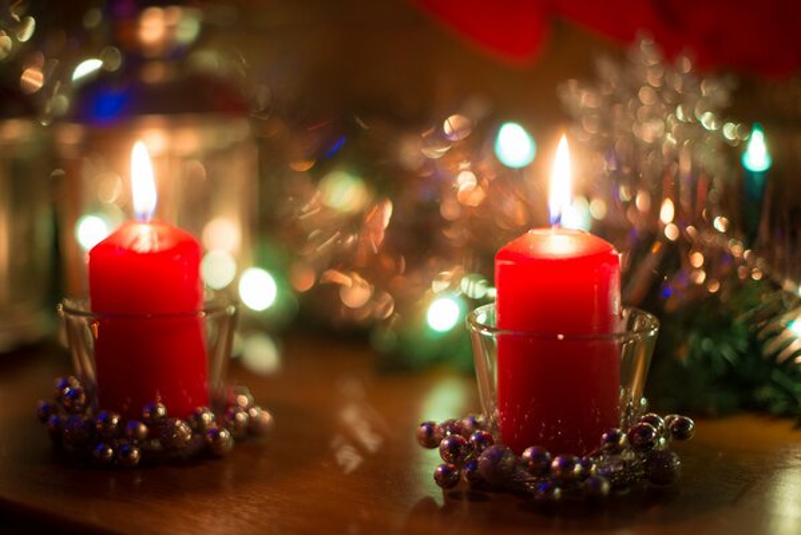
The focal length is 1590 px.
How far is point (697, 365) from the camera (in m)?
0.702
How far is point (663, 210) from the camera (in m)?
0.707
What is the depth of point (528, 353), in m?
0.597
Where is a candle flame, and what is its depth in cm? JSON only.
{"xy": [560, 183], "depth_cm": 61.3}
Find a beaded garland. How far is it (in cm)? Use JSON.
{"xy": [556, 470], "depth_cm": 58.1}
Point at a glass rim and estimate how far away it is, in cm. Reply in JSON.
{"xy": [564, 336], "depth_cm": 59.0}
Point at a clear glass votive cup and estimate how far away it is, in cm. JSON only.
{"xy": [560, 380], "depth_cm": 59.5}
